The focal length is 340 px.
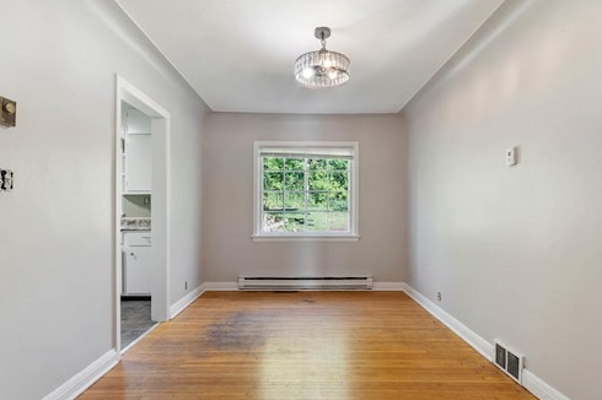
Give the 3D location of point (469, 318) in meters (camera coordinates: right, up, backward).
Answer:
(1.50, -1.05, -2.87)

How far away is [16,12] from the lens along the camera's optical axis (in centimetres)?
182

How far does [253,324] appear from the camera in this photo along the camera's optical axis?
135 inches

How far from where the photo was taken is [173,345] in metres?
2.90

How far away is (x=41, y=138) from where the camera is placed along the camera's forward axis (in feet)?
6.37

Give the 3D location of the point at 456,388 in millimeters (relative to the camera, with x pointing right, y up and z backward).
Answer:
(1021, -1237, -2095)

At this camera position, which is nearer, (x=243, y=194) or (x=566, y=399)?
(x=566, y=399)

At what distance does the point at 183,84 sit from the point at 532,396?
14.1 ft

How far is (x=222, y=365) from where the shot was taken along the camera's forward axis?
2.49 meters

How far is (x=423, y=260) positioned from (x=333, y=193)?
1683 millimetres

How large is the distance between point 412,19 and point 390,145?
260 cm

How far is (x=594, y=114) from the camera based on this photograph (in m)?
1.69

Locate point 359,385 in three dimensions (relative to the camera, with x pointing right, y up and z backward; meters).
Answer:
(0.39, -1.23, -2.13)

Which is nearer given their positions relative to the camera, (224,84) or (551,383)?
(551,383)

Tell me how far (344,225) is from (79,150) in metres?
3.63

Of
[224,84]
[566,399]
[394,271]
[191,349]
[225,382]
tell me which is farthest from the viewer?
[394,271]

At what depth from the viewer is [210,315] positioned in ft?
12.3

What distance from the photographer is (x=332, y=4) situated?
7.90 ft

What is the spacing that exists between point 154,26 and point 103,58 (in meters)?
0.46

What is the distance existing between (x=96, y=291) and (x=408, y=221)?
3.86 meters

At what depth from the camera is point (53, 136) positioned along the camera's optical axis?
2.04 meters

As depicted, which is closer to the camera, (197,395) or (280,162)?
(197,395)

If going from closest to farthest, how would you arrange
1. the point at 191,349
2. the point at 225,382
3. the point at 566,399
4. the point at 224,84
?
the point at 566,399 < the point at 225,382 < the point at 191,349 < the point at 224,84
